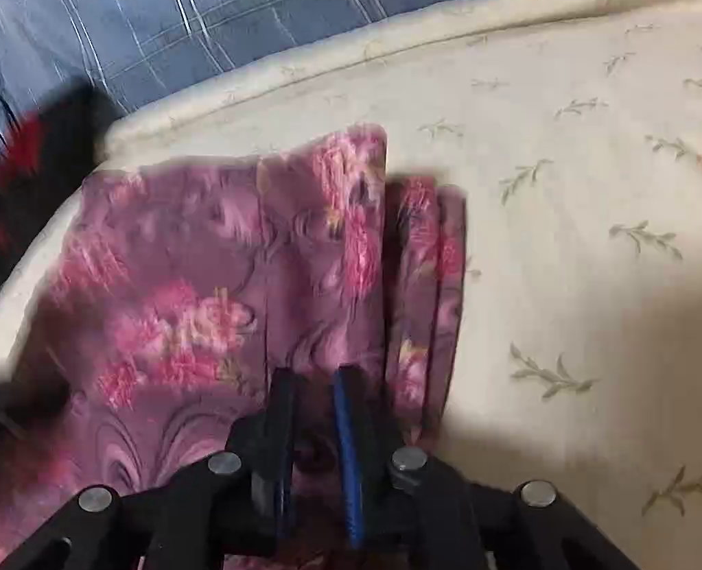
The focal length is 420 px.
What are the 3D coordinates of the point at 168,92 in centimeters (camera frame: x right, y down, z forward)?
(-17.4, -18.7, 35.3)

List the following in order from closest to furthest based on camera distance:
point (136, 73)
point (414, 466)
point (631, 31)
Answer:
point (414, 466)
point (631, 31)
point (136, 73)

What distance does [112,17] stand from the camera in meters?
0.31

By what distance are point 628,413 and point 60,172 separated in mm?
520

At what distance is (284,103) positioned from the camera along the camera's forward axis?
0.27 m

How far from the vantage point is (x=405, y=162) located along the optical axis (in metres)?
0.18

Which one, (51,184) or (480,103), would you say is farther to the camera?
(51,184)

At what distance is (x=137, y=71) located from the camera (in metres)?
0.34

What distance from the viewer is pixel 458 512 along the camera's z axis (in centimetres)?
6.6

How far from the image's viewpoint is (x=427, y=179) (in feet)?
0.48

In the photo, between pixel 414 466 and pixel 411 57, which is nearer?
pixel 414 466

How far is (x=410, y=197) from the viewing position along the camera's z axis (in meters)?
0.14

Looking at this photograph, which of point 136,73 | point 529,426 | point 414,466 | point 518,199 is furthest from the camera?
point 136,73

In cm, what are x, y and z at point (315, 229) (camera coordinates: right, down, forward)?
(-1.2, -1.9, 14.1)

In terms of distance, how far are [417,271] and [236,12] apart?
0.970 ft

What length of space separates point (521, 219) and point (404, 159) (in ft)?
0.22

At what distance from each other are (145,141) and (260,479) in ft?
1.29

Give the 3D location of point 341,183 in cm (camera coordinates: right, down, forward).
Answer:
(-0.3, -3.4, 14.1)

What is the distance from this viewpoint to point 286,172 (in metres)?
0.15

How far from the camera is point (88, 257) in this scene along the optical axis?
18.2cm

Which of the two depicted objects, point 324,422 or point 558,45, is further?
point 558,45

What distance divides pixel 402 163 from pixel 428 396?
0.11m

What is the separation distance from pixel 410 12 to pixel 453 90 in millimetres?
117
